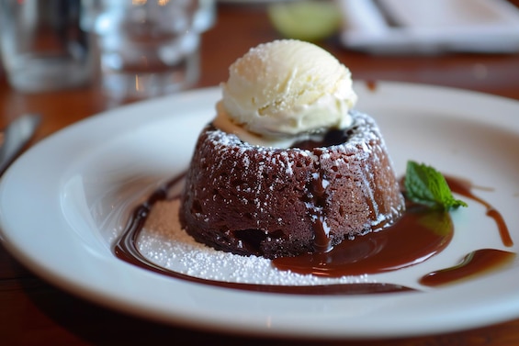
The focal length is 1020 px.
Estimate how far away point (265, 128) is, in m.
0.376
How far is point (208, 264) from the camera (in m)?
0.354
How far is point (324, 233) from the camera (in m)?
0.367
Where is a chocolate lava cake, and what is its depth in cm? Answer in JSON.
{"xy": [288, 192], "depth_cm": 36.7}
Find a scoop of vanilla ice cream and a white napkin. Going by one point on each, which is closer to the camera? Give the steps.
Scoop of vanilla ice cream: at (287, 89), depth ~ 37.2 cm
White napkin: at (433, 16), depth ~ 66.8 cm
Depths: 37.2 < 66.8
Answer: scoop of vanilla ice cream
